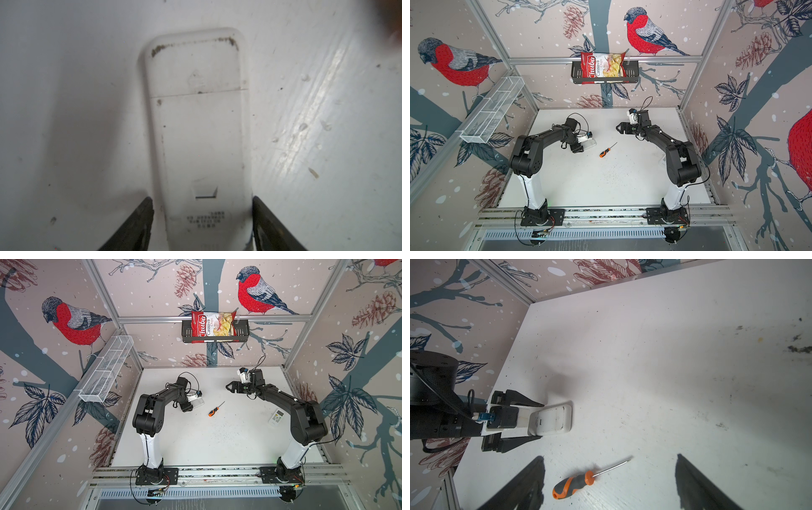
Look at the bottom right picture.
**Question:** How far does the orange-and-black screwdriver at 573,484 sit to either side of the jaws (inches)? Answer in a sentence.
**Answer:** Lining my fingers up with the orange-and-black screwdriver at 573,484 takes a sideways move of 2 inches to the left.

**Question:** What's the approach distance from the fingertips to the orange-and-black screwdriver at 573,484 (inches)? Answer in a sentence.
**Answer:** The forward offset of the orange-and-black screwdriver at 573,484 from the gripper's fingertips along the approach axis is 3 inches.

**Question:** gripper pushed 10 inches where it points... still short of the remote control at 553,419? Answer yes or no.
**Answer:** no

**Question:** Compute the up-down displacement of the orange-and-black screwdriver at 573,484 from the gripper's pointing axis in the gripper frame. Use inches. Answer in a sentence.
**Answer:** According to the wrist camera, the orange-and-black screwdriver at 573,484 sits relative to the claw's center line at 6 inches down.

